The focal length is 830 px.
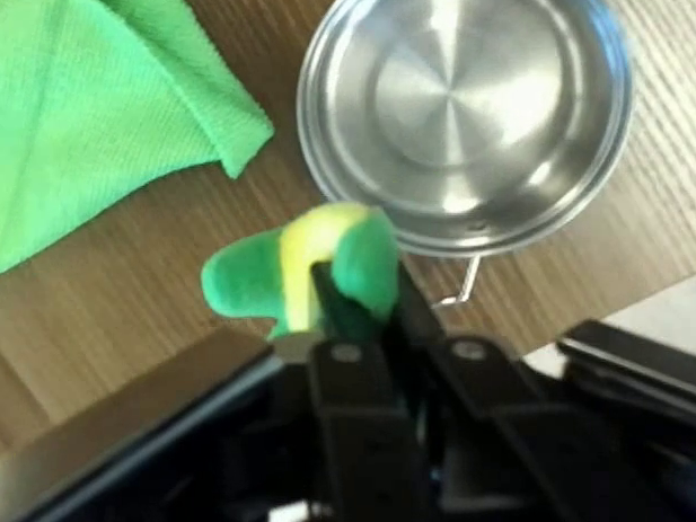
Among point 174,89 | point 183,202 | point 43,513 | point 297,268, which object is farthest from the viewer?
point 183,202

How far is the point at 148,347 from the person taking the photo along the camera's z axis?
12.61 inches

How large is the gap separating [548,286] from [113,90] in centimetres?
17.1

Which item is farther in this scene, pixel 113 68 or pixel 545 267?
pixel 545 267

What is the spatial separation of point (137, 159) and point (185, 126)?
0.069 ft

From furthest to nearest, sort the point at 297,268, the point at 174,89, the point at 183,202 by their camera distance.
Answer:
the point at 183,202, the point at 174,89, the point at 297,268

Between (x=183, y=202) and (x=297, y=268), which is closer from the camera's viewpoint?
(x=297, y=268)

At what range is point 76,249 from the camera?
309 millimetres

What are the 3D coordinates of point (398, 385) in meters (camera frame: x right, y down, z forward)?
(0.008, 0.020, 0.140)

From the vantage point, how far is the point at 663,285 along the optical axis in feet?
1.028

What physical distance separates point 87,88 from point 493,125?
0.142 meters

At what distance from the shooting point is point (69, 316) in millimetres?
317

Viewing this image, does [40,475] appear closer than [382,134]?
Yes

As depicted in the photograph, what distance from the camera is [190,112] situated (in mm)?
273

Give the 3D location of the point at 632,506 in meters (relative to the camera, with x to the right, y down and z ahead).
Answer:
(0.031, 0.027, 0.098)

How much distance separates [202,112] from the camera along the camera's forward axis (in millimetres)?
266

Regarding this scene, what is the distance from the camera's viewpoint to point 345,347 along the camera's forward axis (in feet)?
0.438

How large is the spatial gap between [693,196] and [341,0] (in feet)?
0.454

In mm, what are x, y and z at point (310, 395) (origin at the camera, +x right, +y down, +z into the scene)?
(-6, 20, 124)

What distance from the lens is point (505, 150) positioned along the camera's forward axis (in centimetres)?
29.4

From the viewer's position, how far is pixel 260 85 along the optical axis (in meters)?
0.292

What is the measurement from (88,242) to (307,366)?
7.85 inches

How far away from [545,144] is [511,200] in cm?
2.2
